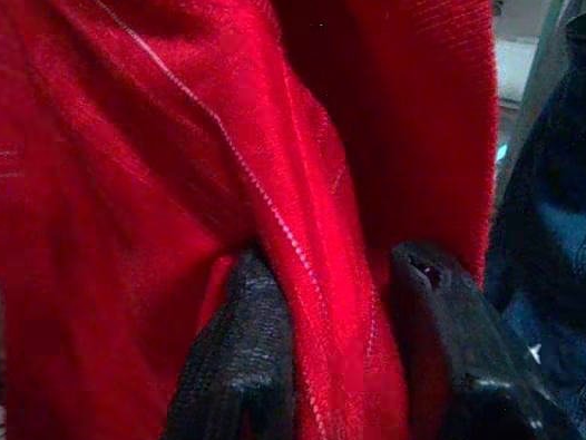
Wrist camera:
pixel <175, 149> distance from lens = 3.4 inches
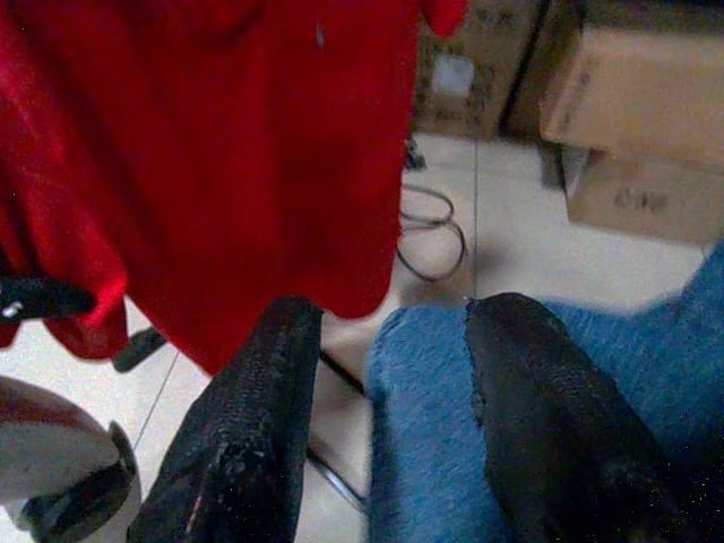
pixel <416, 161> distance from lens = 45.2 inches
